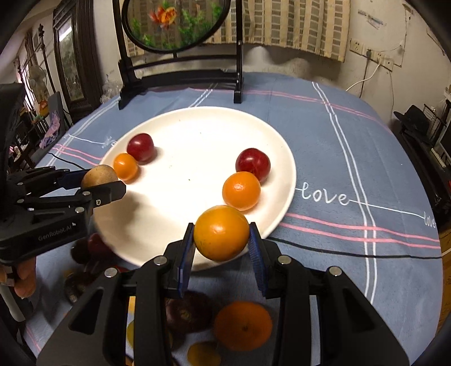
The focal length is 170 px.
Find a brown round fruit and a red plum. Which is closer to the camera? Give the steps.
Brown round fruit: at (99, 176), depth ≈ 13.3 cm
Red plum: at (252, 164), depth ≈ 17.8 cm
Comparison: 13.3 < 17.8
Answer: brown round fruit
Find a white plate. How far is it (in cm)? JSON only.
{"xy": [197, 124], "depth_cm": 27.7}
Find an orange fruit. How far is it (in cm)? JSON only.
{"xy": [221, 233], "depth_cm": 10.0}
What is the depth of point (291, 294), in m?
0.054
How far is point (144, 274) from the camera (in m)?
0.065
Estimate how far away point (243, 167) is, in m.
0.182
